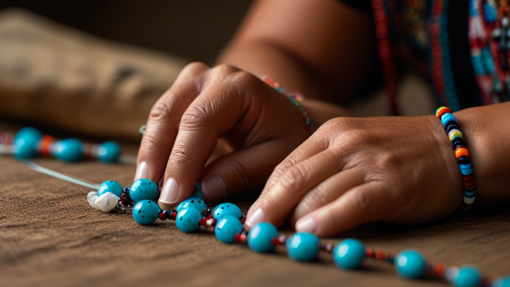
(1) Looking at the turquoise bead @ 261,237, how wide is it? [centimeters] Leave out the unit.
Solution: 1.6
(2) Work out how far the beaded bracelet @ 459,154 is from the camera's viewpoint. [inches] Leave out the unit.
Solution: 15.3
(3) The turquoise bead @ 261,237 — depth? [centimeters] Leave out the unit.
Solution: 35.5
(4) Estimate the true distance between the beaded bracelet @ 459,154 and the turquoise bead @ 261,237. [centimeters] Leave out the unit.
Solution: 12.2
